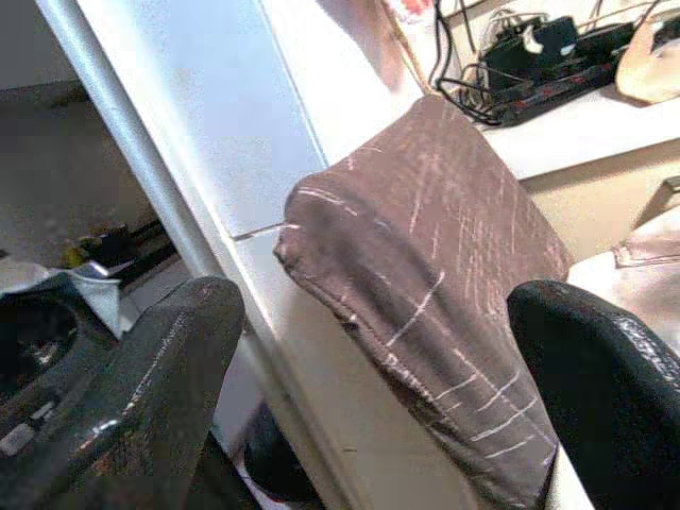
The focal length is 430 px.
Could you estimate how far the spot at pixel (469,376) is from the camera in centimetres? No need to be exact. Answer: 22 cm
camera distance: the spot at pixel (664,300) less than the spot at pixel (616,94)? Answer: yes
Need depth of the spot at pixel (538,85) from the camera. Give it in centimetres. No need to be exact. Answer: 68 cm
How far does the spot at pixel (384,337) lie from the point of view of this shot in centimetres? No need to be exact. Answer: 22 cm
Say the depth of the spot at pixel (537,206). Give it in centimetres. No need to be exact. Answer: 53 cm
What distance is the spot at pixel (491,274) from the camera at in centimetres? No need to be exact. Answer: 32 cm
